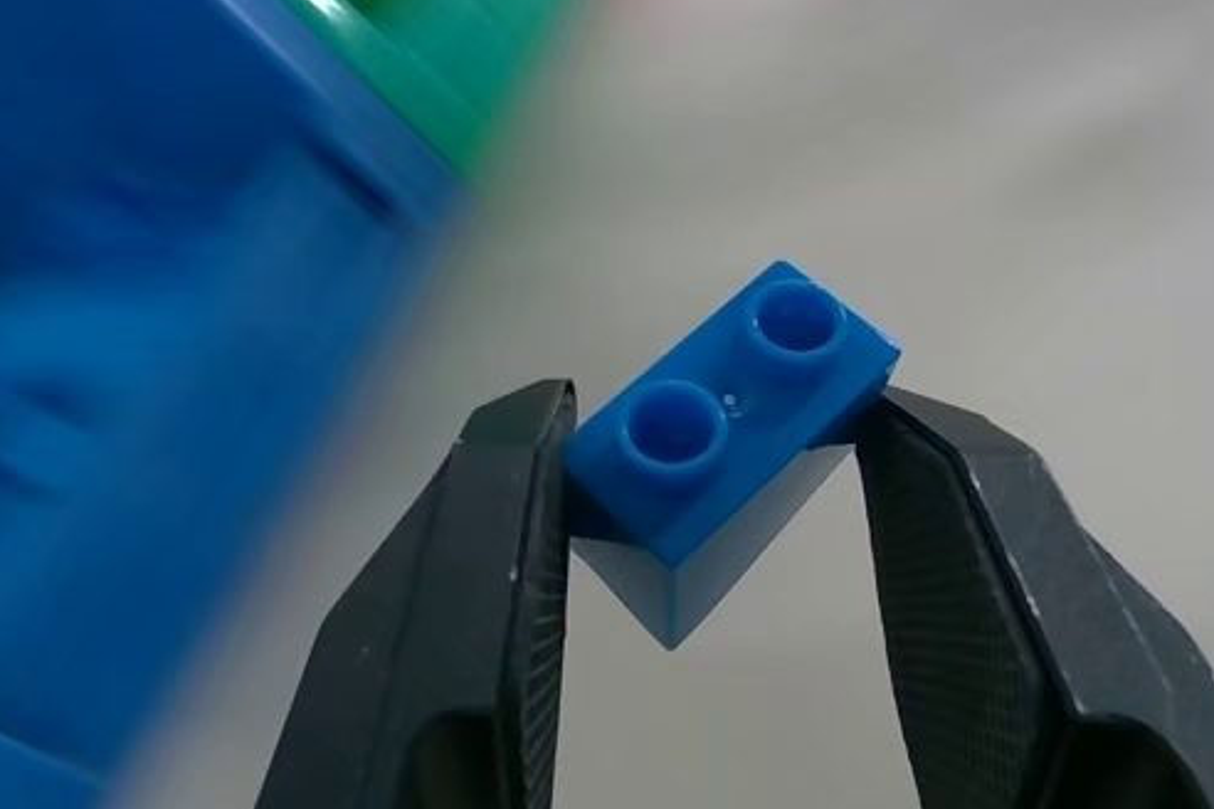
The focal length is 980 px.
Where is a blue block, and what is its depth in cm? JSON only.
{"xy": [716, 442], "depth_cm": 8.9}
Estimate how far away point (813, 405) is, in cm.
9.3
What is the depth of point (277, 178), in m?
0.167
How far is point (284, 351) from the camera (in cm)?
15.7
